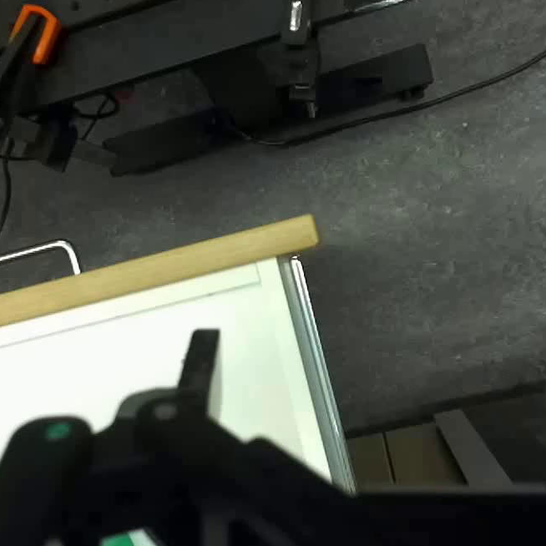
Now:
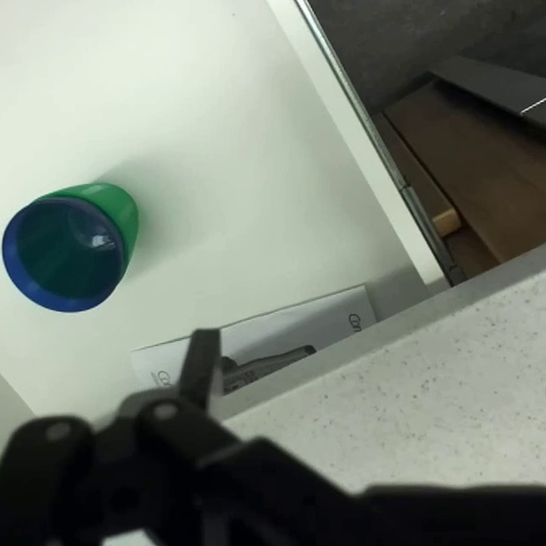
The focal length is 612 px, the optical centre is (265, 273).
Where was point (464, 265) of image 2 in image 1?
out of view
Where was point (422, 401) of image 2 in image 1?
out of view
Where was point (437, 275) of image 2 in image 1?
out of view
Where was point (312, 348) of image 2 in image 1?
out of view
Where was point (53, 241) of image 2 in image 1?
out of view
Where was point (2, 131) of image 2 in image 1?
hidden
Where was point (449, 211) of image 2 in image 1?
out of view
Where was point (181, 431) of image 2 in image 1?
on the gripper
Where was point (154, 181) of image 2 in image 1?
hidden
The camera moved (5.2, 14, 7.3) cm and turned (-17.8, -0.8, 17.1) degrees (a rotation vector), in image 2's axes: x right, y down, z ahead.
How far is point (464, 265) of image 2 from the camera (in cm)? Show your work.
In image 1: out of view, so can't triangulate
Depth by eye ≈ 43.0 cm
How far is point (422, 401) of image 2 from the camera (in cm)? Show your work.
In image 1: out of view, so can't triangulate
Depth by eye ≈ 33.7 cm
